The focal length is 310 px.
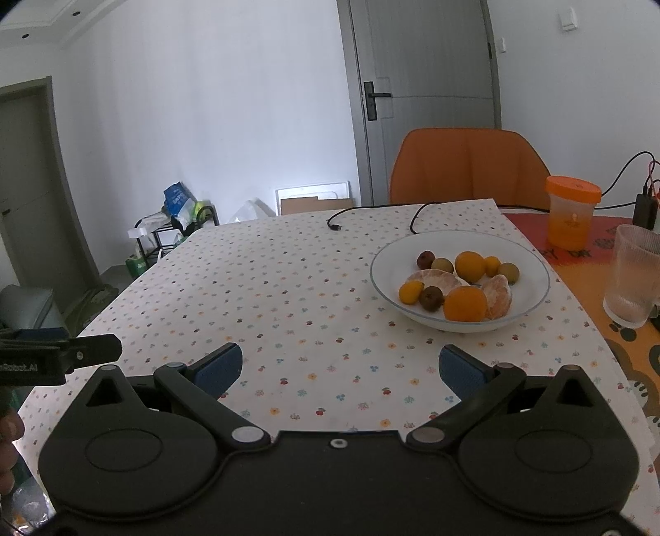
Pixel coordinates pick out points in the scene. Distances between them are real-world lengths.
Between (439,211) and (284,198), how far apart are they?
1439 mm

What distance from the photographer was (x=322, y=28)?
134.9 cm

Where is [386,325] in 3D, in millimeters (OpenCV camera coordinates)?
(48, 53, 314)

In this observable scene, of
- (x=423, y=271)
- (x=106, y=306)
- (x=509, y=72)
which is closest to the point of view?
(x=423, y=271)

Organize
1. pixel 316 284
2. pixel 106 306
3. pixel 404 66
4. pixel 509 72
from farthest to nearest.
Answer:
pixel 106 306
pixel 404 66
pixel 509 72
pixel 316 284

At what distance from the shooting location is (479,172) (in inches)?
30.15

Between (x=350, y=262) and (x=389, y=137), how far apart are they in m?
1.44

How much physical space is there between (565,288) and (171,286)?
0.57 metres

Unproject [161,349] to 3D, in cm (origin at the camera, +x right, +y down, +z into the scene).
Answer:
(-21.3, 9.0, 31.7)

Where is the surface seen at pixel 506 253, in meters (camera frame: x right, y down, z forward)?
(0.216, -0.027, 0.359)

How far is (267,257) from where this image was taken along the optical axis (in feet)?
1.62

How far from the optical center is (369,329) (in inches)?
12.31

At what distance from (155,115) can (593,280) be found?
2374 mm

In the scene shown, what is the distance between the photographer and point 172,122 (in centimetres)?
167.5

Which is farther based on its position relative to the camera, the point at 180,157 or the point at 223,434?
the point at 180,157

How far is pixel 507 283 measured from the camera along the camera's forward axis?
1.011 feet

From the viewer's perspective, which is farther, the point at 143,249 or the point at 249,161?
the point at 143,249

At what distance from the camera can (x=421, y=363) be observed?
0.26 meters

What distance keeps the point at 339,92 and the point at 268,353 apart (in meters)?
1.67

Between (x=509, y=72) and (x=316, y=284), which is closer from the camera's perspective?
(x=316, y=284)

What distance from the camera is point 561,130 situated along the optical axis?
0.91m

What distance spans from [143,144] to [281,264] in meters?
2.07

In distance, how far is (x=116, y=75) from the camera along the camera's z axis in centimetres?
147.6
